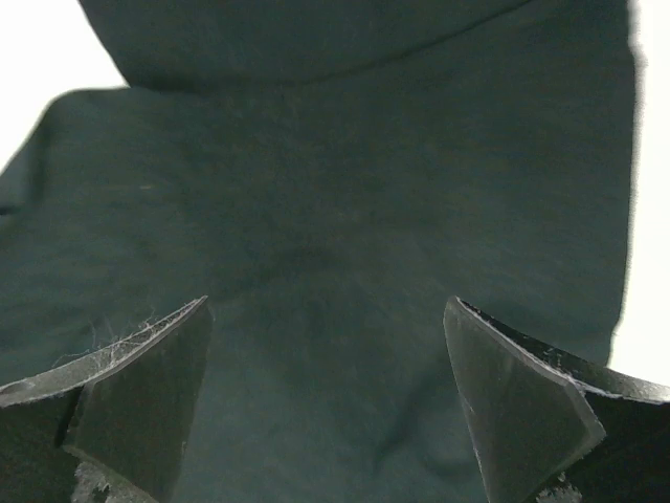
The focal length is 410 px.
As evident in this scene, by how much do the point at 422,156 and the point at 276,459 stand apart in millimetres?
226

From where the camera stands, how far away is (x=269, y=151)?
0.723 ft

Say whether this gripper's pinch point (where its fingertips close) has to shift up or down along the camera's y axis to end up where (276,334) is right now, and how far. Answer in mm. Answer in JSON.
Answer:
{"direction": "down", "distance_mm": 30}

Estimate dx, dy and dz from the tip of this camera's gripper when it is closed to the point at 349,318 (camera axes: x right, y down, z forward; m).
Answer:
(0.012, 0.018, 0.097)

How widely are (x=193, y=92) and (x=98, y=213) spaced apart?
0.094m

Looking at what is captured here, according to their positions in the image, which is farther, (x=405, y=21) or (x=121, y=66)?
(x=121, y=66)

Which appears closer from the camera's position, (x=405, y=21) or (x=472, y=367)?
(x=472, y=367)

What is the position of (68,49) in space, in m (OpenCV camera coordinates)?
(-0.141, -0.108, 0.215)

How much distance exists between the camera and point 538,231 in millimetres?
217

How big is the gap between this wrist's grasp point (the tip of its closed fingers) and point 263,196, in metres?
0.102

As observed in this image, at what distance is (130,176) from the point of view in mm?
234

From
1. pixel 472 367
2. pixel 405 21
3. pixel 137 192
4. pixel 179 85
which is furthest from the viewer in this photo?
pixel 137 192

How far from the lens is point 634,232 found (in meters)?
0.211

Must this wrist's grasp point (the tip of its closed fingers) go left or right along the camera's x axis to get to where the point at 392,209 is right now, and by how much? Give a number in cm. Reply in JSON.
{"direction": "right", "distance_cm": 3.4}

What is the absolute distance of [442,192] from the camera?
0.710 feet

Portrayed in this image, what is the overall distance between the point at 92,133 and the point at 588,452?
260 mm

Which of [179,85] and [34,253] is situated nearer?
[179,85]

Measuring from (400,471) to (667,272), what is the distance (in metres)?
0.200

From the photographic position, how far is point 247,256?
0.790ft

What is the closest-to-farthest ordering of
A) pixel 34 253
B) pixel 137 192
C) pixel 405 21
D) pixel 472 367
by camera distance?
1. pixel 472 367
2. pixel 405 21
3. pixel 137 192
4. pixel 34 253

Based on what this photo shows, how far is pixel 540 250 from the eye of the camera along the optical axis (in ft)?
0.722

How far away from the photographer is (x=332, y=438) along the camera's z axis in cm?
27.5

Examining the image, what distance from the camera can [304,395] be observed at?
267 mm

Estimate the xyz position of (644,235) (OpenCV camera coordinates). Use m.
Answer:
(0.162, -0.009, 0.211)

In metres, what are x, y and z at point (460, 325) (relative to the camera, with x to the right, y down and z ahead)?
(0.041, 0.024, 0.133)

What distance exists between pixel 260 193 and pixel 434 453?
0.661 feet

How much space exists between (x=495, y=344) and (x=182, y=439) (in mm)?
93
